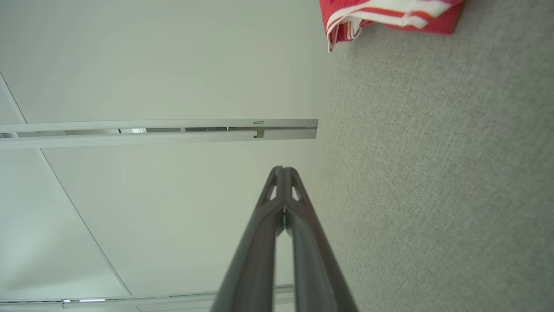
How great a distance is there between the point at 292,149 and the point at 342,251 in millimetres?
504

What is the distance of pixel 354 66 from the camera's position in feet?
0.819

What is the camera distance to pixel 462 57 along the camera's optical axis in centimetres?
12.3

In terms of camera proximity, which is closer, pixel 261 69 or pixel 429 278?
pixel 429 278

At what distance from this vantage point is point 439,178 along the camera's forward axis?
143mm

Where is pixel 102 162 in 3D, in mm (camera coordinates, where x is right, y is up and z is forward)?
(-573, -21, 678)

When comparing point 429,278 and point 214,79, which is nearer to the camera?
point 429,278

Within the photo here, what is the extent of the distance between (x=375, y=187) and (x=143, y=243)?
97.9cm

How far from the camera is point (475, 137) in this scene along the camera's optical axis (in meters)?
0.118

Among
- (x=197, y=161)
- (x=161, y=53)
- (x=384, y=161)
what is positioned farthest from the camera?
(x=197, y=161)

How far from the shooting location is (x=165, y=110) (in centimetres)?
64.1

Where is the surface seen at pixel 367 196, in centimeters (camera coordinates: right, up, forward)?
(9.5, -4.4, 22.8)

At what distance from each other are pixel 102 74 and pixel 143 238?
2.066 ft

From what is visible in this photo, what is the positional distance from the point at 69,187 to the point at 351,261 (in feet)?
3.007

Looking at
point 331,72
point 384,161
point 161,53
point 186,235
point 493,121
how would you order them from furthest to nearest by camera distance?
point 186,235
point 161,53
point 331,72
point 384,161
point 493,121

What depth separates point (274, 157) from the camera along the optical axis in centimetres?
77.3

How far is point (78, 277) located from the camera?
0.903m

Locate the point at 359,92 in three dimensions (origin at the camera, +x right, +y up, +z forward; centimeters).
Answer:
(9.1, 7.1, 23.9)

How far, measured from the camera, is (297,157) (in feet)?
2.602

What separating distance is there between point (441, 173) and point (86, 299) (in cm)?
149.9

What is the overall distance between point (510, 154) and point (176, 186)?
2.686 feet

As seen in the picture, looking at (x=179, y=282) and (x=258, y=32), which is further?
(x=179, y=282)

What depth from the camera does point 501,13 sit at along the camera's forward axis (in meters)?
0.100
